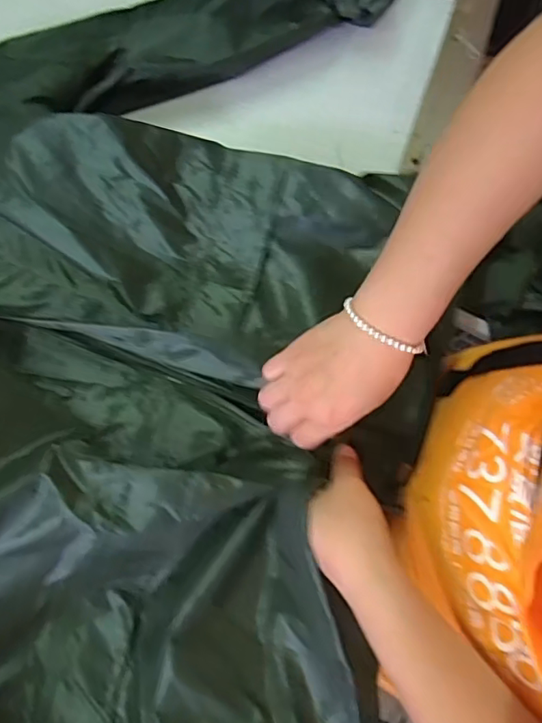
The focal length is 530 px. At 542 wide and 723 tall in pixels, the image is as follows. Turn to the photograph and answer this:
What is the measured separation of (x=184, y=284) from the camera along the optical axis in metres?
0.505

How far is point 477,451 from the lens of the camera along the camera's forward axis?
397 mm

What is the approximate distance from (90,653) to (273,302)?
1.035 feet

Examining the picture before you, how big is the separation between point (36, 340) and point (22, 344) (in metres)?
0.014

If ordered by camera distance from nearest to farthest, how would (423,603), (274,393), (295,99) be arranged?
1. (423,603)
2. (274,393)
3. (295,99)

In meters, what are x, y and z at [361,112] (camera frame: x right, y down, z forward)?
(0.102, -0.286, 0.580)

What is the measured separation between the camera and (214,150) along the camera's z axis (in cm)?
52.4

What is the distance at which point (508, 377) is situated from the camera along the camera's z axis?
0.420 metres

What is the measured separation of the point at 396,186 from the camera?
528 millimetres

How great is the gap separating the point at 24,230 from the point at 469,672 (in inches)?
18.51

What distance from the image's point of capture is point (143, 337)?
445 mm

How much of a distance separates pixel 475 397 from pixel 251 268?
21.5 centimetres

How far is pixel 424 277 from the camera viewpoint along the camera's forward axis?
0.353 m

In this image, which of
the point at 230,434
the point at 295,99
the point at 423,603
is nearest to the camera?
the point at 423,603

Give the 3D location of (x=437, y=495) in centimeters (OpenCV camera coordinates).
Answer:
(11.3, 8.8, 41.9)

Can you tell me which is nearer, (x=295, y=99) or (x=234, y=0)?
(x=234, y=0)

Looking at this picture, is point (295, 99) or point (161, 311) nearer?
point (161, 311)

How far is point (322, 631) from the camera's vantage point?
418 mm

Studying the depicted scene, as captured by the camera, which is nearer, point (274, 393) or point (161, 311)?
point (274, 393)

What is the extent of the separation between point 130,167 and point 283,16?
0.785 feet

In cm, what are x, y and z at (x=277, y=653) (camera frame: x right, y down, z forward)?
(-0.1, 20.6, 43.8)

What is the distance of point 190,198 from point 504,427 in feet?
1.090

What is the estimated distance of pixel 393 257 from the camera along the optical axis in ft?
1.156
